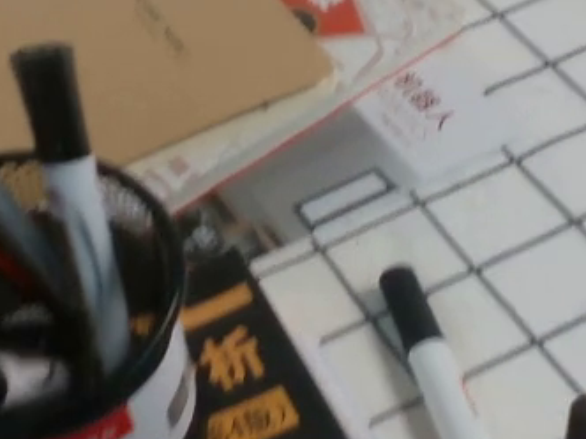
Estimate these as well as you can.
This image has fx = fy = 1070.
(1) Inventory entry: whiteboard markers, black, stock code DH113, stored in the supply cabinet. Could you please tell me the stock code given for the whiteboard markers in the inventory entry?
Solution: The stock code for the whiteboard markers is DH113.
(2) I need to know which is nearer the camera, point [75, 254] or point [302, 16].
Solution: Point [75, 254] is nearer.
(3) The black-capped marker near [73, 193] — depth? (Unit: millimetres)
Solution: 278 millimeters from the camera.
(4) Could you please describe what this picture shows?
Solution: A black-rimmed mesh holder with a marker in it stands beside some books or papers and another marker on a white surface with a dark grid.
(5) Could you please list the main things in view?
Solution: Markers, mesh holder, books or papers, gridded surface
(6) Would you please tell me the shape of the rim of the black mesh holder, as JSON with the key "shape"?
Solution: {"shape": "round"}
